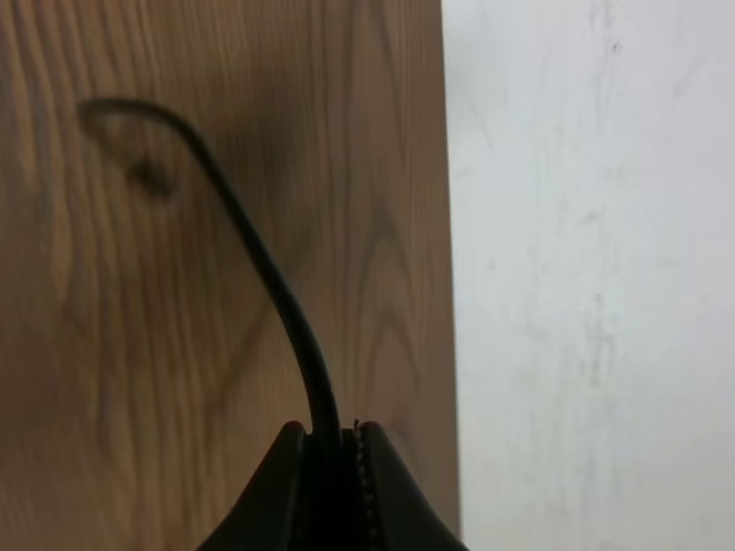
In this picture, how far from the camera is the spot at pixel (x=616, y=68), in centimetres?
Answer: Estimated at 37 cm.
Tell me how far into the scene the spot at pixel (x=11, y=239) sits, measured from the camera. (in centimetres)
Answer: Its depth is about 24 cm.
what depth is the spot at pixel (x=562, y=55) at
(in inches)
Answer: 15 in or so.
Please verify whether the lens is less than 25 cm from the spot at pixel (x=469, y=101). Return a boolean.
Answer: False
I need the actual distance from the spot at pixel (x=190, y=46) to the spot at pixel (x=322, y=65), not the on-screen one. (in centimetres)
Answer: I get 10 cm.
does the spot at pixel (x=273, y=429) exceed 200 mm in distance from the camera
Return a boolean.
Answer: True
